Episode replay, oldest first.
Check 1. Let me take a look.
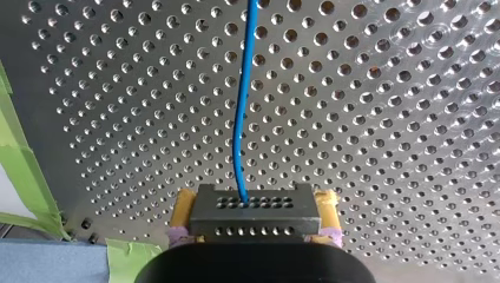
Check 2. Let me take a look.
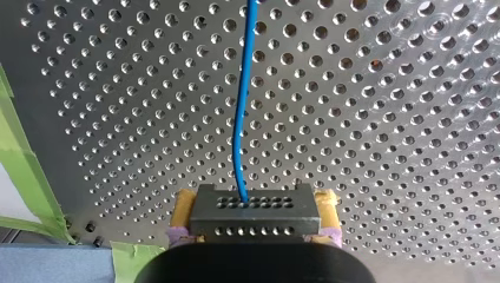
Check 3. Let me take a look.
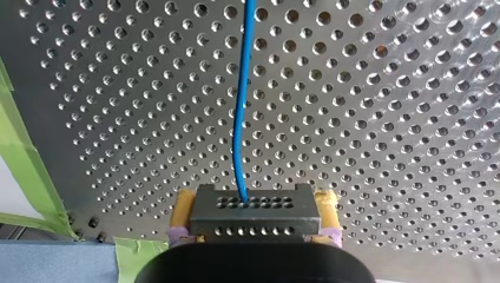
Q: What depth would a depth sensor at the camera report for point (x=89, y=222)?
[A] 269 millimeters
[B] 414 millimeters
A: [B]
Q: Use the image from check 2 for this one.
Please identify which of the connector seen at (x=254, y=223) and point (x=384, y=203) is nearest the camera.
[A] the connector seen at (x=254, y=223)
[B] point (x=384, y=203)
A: [A]
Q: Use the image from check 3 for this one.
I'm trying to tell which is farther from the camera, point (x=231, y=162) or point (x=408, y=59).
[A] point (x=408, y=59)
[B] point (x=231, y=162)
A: [B]
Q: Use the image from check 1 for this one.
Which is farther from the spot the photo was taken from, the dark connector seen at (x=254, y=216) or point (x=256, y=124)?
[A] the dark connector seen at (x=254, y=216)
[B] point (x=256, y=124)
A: [B]
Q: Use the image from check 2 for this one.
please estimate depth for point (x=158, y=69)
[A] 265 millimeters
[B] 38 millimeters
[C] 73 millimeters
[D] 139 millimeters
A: [A]
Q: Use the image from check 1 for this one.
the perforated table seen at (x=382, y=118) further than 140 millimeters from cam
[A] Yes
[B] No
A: [A]
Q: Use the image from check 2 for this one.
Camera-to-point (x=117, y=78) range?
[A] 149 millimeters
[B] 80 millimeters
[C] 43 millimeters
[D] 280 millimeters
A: [D]
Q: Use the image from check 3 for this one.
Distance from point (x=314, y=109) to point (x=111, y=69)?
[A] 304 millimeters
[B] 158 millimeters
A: [B]
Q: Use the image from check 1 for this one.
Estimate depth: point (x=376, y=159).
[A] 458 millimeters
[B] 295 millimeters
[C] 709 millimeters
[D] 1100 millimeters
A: [B]
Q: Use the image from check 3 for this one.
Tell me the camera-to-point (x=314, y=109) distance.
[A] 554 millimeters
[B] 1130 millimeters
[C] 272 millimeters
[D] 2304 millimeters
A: [C]
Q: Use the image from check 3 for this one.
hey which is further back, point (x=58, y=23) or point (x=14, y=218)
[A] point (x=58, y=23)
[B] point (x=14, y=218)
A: [B]
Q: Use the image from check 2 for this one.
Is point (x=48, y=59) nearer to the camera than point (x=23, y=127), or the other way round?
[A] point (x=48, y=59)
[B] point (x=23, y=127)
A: [A]
